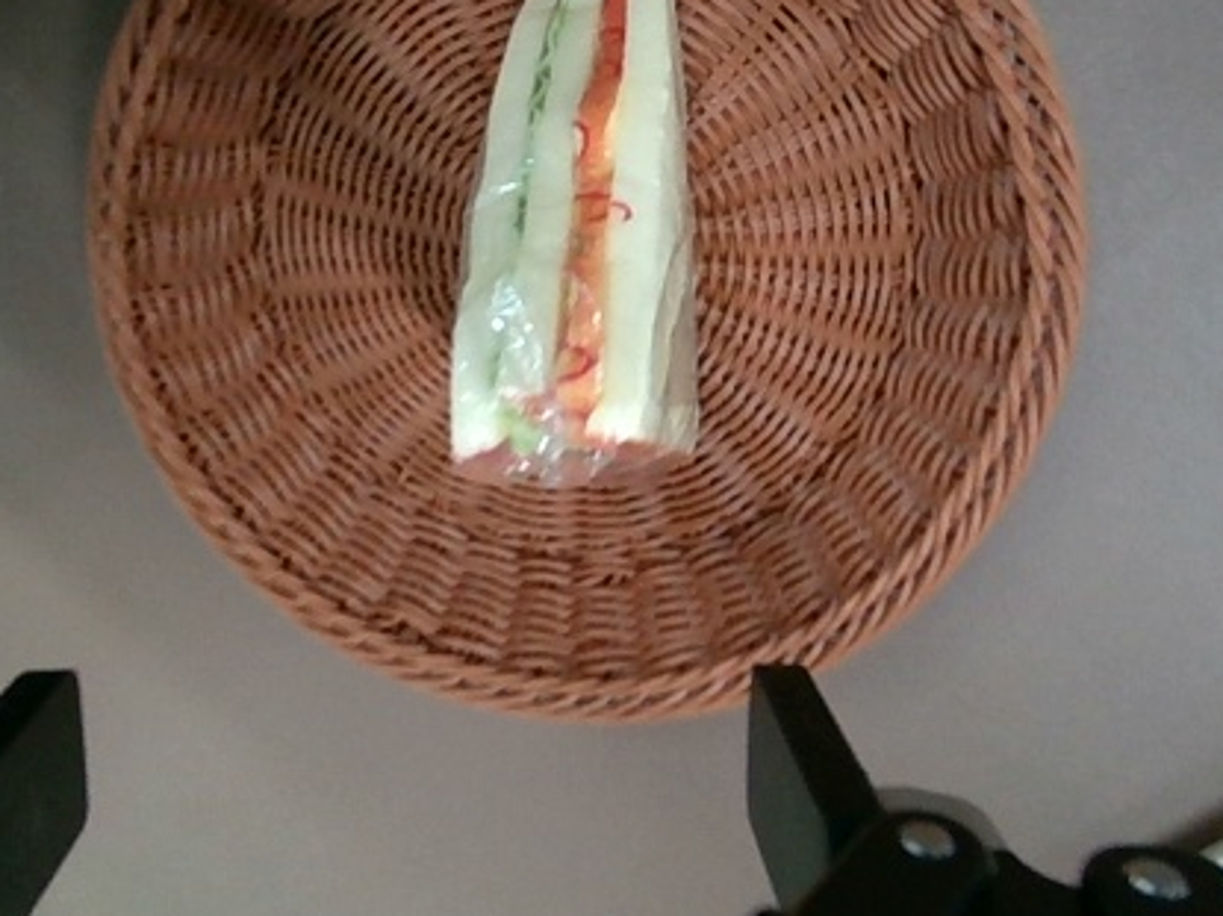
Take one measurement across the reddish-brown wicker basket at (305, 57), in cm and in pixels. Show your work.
Physical span ≈ 29.0 cm
Edge pixels: (92, 225), (1080, 225)
Span in the image = 1080 − 92 = 988 px
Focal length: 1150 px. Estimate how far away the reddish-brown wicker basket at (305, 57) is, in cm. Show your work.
Distance from the camera = focal length × physical span ÷ span in the image = 1150 × 29.0 ÷ 988 = 33.8 cm
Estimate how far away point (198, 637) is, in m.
0.452
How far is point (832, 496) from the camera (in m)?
0.374
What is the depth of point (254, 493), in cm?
38.2
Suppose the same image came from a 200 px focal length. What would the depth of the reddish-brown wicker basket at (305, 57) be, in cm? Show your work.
Distance from the camera = focal length × physical span ÷ span in the image = 200 × 29.0 ÷ 988 = 5.9 cm
